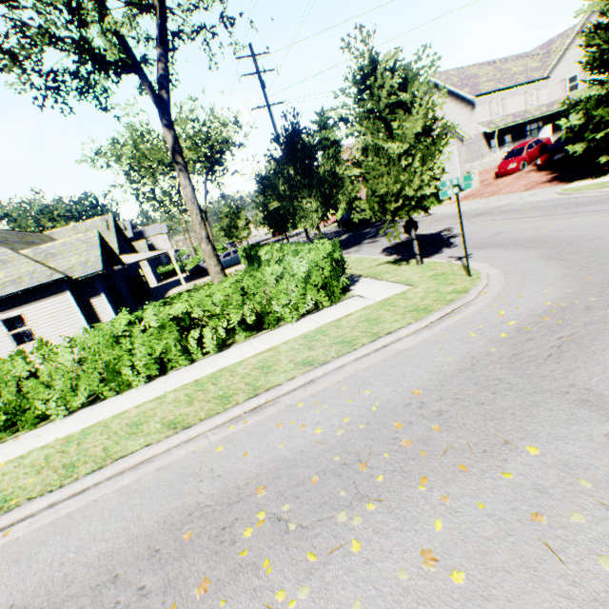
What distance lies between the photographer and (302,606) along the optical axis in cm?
244

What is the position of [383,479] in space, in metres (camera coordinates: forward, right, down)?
(3.29, 0.86, 1.89)

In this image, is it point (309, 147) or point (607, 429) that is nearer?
point (607, 429)

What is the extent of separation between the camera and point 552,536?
93.7 inches

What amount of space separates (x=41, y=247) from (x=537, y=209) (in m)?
24.1

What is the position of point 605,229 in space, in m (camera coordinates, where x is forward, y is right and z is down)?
(8.32, 8.23, -2.04)

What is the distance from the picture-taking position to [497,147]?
1278 inches

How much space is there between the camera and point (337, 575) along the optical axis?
8.44ft

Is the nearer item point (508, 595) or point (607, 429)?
point (508, 595)

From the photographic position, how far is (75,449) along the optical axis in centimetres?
567

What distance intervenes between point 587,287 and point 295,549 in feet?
21.8

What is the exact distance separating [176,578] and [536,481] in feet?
11.6

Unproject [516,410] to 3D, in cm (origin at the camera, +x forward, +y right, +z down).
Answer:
(361, 251, 126)

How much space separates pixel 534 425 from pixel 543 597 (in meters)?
1.68

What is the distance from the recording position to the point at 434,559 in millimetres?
2469

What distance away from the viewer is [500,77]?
108 feet

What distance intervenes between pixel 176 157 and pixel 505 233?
43.8 feet

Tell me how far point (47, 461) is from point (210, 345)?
3734mm

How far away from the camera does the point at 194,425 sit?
5211mm

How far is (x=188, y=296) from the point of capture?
8.59m

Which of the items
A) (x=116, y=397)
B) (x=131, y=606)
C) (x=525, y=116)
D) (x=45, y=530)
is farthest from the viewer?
(x=525, y=116)

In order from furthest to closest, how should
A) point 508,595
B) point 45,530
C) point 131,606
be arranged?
point 45,530, point 131,606, point 508,595

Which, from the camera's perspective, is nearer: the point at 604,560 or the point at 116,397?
the point at 604,560
